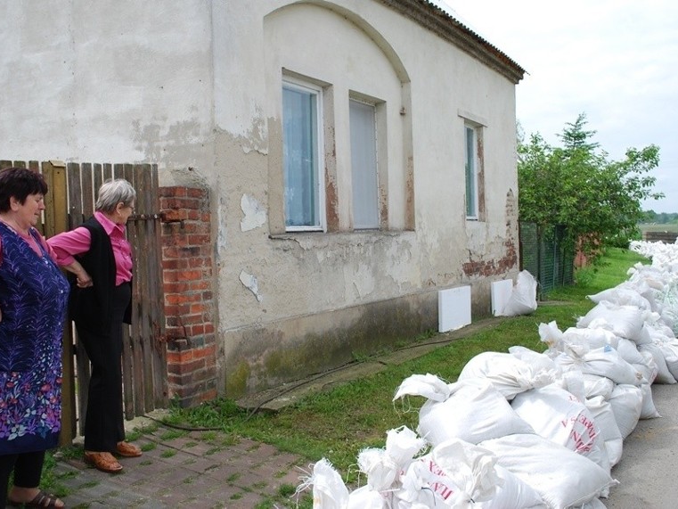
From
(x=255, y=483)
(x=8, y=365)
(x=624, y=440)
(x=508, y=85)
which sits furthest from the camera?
(x=508, y=85)

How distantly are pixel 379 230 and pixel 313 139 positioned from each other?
1599 mm

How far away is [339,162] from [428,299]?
2.54 meters

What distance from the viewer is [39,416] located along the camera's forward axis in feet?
9.68

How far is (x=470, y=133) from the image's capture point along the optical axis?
10499mm

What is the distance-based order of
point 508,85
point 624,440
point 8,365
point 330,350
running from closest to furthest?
1. point 8,365
2. point 624,440
3. point 330,350
4. point 508,85

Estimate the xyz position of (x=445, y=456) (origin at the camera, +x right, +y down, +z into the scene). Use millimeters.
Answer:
(463, 883, 2807)

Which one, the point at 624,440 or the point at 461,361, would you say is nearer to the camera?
the point at 624,440

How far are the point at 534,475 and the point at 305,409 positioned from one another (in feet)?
7.46

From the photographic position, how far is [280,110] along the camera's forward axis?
583 cm

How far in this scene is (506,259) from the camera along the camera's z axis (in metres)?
11.2

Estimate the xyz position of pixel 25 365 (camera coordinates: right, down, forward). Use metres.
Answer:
(-1.40, 0.49, 2.89)

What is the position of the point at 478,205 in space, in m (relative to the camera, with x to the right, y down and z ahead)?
(2.31, -0.81, 10.62)

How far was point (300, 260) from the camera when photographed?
19.7 feet

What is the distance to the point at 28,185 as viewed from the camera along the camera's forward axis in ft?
9.71

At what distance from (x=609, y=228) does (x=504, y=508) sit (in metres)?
13.7

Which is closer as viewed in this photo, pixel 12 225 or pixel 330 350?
pixel 12 225

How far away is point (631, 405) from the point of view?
4.55 meters

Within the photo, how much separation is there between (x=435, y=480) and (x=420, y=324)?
558 cm

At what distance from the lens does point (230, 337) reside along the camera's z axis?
5.14 meters

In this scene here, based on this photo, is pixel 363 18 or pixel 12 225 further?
pixel 363 18

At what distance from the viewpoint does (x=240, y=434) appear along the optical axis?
4.43 meters

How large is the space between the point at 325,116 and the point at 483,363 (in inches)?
141
